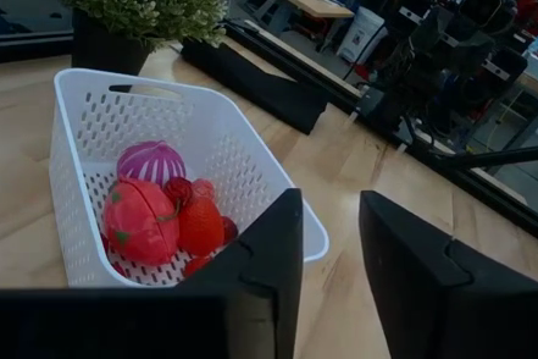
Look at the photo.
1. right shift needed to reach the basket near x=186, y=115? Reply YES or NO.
NO
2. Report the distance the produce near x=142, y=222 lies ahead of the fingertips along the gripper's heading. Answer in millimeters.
128 millimetres
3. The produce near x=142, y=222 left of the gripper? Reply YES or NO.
YES
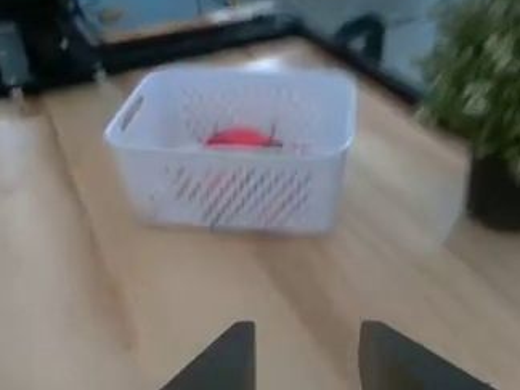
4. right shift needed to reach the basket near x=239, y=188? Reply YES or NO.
NO
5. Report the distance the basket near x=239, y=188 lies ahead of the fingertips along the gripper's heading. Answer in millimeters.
303 millimetres
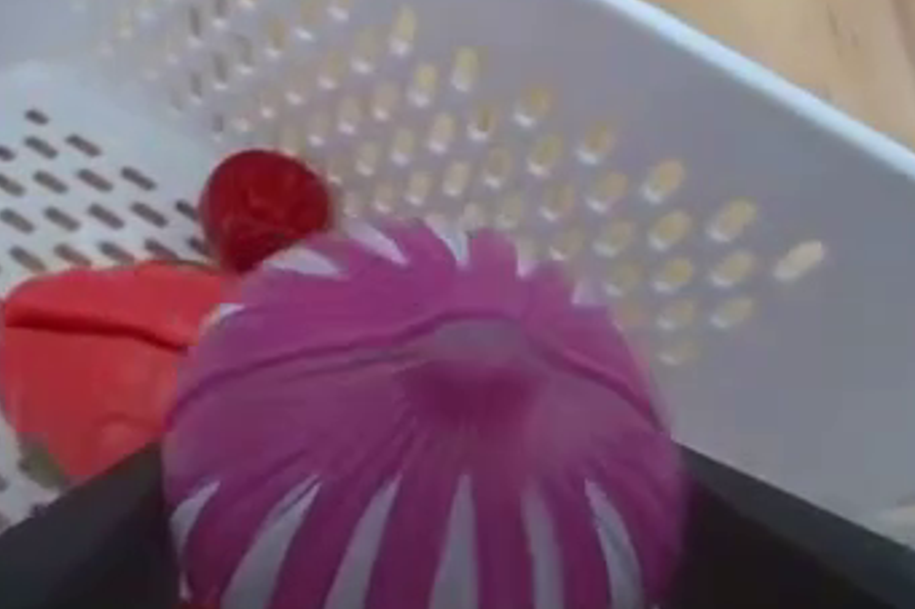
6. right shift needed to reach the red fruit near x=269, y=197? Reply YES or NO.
NO
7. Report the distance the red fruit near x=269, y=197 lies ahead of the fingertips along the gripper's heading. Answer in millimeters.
68 millimetres
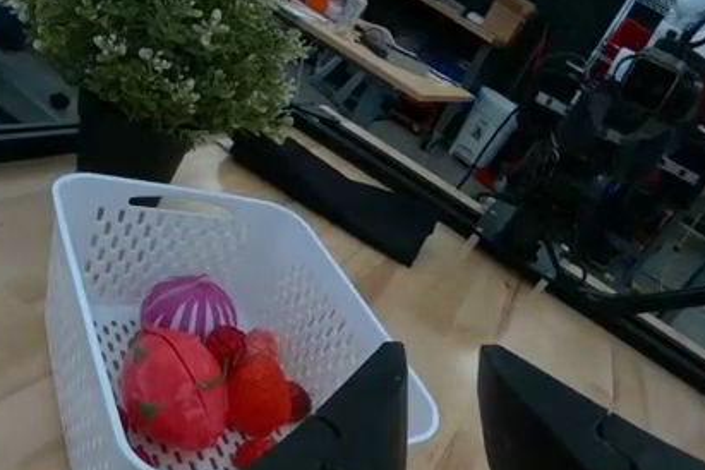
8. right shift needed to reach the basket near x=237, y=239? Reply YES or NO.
NO
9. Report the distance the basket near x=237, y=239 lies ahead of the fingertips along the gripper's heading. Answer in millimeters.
249 millimetres
